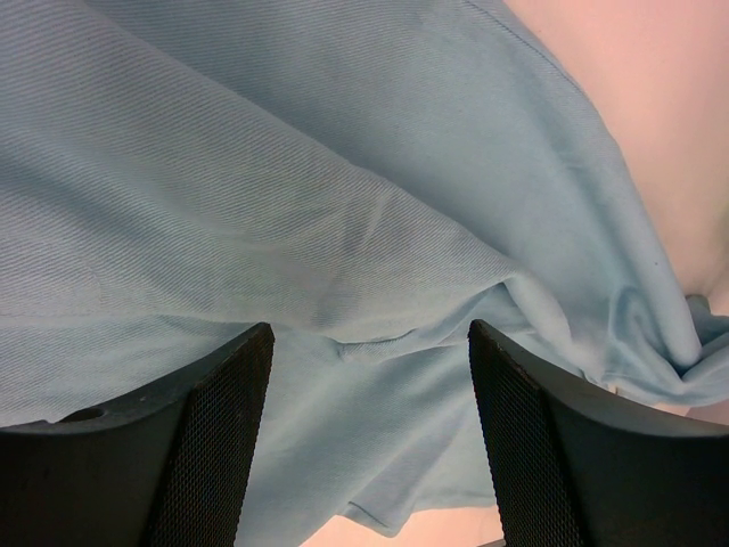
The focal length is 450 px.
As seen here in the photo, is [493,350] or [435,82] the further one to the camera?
[435,82]

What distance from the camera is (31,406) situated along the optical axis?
0.20 meters

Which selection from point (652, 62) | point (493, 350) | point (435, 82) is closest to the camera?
point (493, 350)

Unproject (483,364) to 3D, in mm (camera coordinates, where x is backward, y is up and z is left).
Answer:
(-128, -26, -32)

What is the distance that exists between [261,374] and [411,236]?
9.9cm

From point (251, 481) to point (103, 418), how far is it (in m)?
0.25

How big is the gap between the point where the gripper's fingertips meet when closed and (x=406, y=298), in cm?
7.2

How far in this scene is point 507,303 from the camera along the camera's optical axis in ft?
1.09

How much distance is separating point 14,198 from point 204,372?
0.12m

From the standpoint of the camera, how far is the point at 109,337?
0.21m

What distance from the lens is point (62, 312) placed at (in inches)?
6.90

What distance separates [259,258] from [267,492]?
17.8 cm

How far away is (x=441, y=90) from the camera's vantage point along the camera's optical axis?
237 mm

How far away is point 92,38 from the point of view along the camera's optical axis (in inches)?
5.55

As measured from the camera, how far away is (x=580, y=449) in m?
0.07

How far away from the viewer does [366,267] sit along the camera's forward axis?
202 mm

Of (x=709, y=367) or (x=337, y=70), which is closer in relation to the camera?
(x=337, y=70)

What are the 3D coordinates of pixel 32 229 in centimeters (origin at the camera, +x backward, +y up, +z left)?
(-15.7, 1.6, 12.0)

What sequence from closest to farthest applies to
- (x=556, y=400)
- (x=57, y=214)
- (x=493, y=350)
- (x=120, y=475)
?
(x=120, y=475), (x=556, y=400), (x=493, y=350), (x=57, y=214)

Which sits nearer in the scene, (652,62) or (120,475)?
(120,475)

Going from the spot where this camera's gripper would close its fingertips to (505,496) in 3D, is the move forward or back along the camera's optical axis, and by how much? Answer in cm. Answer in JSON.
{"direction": "back", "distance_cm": 4.0}

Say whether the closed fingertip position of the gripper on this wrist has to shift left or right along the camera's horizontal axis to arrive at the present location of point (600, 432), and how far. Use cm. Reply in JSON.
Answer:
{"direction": "right", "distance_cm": 3.4}

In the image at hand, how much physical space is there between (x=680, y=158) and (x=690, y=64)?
8.3 centimetres

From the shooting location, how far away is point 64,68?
14.4 cm

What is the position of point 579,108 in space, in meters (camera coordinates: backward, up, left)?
(-0.255, 0.096, -0.120)

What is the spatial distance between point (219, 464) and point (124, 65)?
0.13 m

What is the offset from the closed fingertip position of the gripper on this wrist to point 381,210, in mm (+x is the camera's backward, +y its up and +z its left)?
(-47, 47, -6)
